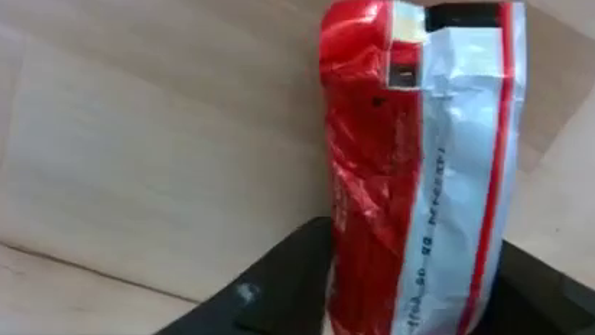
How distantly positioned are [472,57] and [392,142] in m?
0.017

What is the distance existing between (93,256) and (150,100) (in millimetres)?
43

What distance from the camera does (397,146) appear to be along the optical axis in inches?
2.80

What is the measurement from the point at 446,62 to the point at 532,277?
1.44 inches

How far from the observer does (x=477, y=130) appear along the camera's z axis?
0.067 meters

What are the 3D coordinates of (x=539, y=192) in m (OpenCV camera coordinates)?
(0.055, 0.006, 0.101)

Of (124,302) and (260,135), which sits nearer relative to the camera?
(260,135)

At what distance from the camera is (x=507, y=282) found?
0.071 metres

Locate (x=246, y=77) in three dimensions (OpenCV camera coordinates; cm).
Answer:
(-0.9, -1.7, 9.1)

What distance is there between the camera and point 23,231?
111 mm

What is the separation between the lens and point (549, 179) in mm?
99

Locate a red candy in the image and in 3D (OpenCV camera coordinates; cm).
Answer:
(419, 179), at (1.9, 0.2, 7.1)

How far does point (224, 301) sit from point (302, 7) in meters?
0.051

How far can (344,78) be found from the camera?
0.236ft

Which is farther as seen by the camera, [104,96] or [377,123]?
[104,96]

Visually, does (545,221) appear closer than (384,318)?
No

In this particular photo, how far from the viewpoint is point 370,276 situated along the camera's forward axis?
80mm

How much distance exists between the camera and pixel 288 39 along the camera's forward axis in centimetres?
8.7
